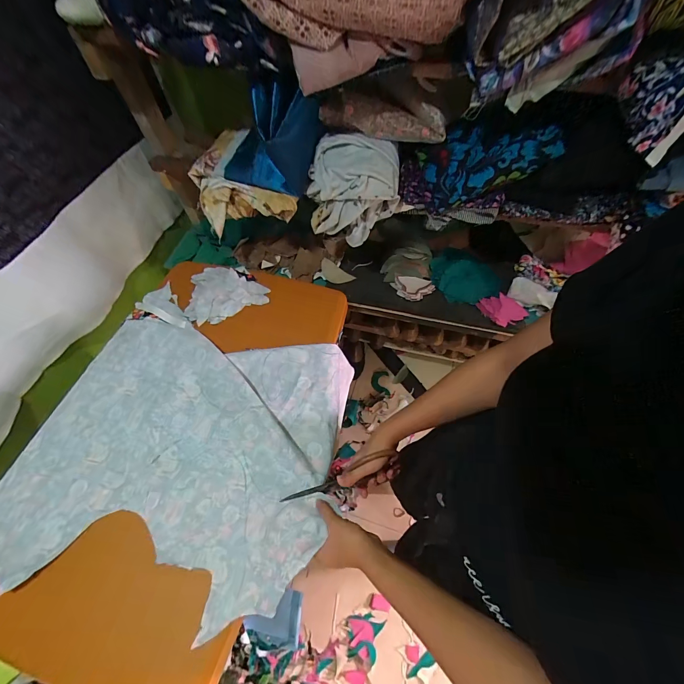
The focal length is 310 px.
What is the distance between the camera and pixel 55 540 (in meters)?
0.49

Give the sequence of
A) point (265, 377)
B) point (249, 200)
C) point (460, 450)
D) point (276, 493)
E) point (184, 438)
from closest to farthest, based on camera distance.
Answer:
point (460, 450) < point (276, 493) < point (184, 438) < point (265, 377) < point (249, 200)

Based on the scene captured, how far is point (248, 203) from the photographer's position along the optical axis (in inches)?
28.72

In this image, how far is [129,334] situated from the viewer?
687 millimetres

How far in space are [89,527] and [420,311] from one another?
31.54 inches

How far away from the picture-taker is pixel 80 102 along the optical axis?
2.220 feet

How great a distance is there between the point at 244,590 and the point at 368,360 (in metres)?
1.03

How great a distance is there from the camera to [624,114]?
1.565 feet

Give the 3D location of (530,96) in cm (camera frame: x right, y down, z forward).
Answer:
(29.2, -38.1, 48.0)

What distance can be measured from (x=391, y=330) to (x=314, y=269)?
32.4 cm

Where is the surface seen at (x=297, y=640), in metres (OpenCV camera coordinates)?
(-0.136, 0.909, 0.945)

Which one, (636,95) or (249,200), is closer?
(636,95)

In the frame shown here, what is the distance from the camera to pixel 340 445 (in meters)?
1.26

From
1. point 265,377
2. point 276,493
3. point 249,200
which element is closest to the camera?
point 276,493

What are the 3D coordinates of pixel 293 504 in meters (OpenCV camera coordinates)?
(-0.075, 0.254, 0.484)

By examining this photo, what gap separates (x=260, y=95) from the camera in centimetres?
57.7

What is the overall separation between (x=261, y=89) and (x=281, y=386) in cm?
56.0

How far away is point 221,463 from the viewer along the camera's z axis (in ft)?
1.74

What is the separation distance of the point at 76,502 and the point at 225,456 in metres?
0.26

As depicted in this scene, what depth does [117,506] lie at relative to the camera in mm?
512

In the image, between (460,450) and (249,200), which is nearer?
(460,450)

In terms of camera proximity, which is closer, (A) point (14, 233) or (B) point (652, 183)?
(B) point (652, 183)

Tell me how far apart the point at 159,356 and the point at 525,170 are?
2.607 ft
